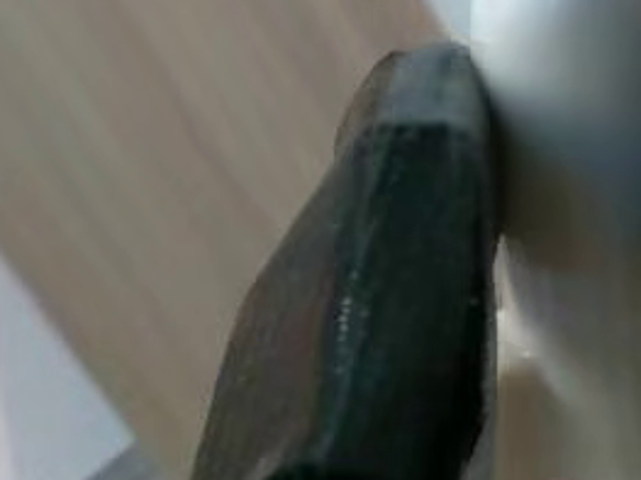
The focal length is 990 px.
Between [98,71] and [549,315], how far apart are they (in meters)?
0.84

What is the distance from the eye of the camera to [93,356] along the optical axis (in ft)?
3.00

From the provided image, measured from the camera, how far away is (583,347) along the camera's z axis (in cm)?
9.9

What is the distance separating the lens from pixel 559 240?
0.293ft

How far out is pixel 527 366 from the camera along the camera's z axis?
0.10 meters

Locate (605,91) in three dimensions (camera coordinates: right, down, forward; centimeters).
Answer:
(2.3, -1.2, 7.8)

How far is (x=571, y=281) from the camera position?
93mm

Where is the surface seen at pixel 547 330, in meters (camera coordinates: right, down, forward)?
(0.023, 0.009, 0.099)

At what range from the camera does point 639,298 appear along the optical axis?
3.65 inches

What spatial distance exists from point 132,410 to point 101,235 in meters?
0.16

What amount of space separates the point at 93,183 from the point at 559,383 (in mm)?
824

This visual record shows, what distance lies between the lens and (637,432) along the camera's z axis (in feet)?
0.34

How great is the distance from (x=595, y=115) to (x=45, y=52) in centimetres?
86.9

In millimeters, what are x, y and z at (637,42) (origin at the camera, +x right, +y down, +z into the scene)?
(25, -16, 75)

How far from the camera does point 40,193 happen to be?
0.89 m

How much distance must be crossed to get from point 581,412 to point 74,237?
827mm

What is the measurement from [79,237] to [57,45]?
16.9 cm

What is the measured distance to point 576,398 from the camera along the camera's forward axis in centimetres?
10.3
